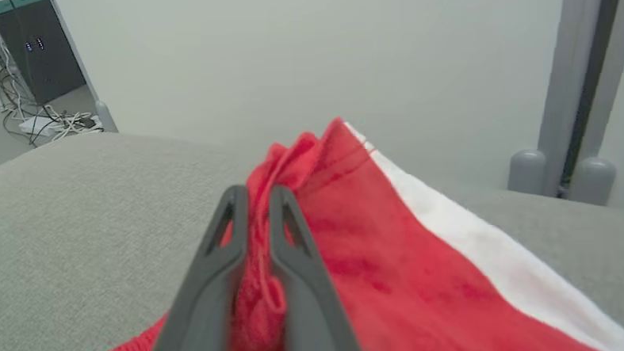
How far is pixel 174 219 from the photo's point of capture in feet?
0.95

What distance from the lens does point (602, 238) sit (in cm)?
24.1

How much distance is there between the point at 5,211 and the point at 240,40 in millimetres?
449

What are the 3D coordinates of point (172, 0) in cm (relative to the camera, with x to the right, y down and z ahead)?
(-25.4, -32.1, 67.5)

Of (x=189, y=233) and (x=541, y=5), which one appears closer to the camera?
(x=189, y=233)

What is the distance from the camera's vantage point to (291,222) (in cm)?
9.1

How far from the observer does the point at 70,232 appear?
0.29m

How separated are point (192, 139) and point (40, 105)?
4.150 ft

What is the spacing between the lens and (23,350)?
196 mm

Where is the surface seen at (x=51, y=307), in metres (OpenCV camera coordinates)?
(-0.164, 0.083, 0.222)

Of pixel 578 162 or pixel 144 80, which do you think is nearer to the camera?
pixel 578 162

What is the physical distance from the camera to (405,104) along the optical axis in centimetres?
57.6

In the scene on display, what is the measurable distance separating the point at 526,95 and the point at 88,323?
0.52m

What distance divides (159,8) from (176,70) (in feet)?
0.41

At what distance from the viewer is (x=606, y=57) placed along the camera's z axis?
0.45 meters

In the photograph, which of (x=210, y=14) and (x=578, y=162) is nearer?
(x=578, y=162)

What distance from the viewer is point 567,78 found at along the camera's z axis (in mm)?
473
